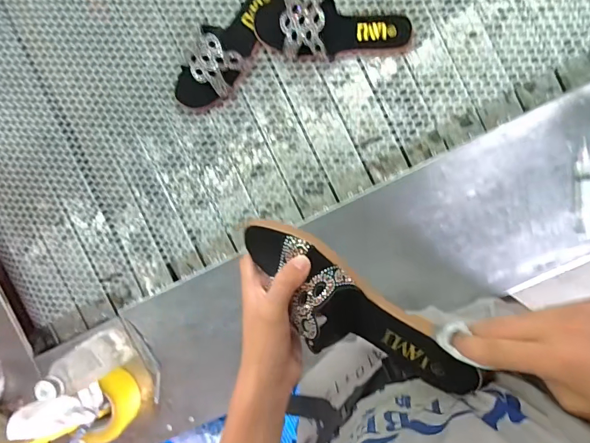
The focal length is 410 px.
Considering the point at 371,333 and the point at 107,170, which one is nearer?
the point at 371,333

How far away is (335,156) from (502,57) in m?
0.31

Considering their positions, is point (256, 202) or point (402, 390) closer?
point (402, 390)

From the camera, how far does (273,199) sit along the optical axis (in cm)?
70.0

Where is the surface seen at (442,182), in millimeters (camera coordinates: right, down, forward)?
(232, -60, 625)

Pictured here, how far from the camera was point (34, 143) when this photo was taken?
0.78 metres

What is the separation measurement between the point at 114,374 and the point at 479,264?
63.8 centimetres

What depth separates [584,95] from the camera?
598 millimetres

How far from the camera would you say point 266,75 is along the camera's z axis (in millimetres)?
693

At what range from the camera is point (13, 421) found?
25.84 inches

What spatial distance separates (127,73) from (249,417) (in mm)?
623

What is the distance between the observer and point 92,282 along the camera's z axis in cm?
78.1

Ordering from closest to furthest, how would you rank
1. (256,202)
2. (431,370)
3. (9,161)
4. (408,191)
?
(431,370), (408,191), (256,202), (9,161)

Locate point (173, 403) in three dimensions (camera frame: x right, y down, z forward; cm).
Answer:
(-21.6, 32.6, 73.1)

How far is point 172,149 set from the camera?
0.73 meters

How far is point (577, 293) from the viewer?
1215mm

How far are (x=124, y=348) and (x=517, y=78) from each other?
2.587 feet

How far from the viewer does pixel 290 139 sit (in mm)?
692

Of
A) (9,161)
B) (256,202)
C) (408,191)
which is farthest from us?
(9,161)

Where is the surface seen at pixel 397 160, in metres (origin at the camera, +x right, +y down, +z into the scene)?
(0.172, -0.102, 0.670)

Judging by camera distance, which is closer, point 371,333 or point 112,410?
point 371,333

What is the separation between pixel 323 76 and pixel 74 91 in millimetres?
452

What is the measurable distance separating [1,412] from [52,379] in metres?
0.29
